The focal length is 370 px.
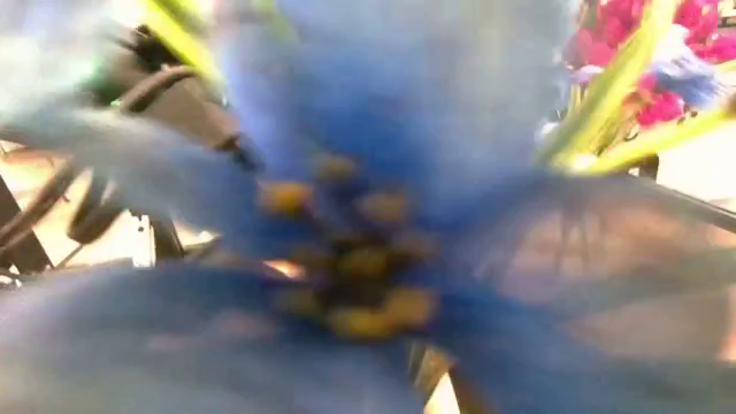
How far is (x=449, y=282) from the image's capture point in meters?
0.070
